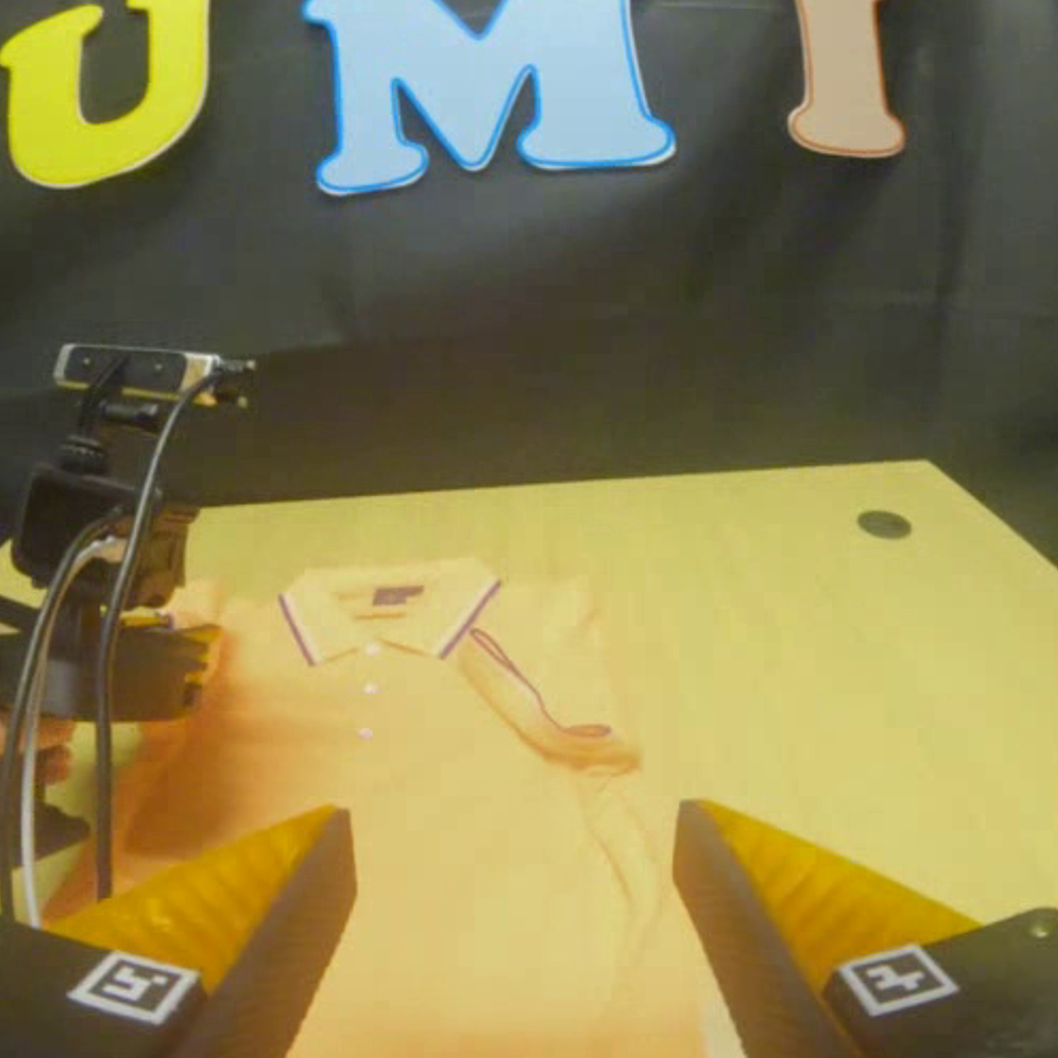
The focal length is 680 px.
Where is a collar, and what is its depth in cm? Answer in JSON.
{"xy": [437, 594], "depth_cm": 53.6}
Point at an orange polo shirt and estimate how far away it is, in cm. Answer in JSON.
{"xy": [494, 982], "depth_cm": 23.7}
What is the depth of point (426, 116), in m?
0.55
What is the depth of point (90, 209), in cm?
55.9
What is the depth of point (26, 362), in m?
0.62
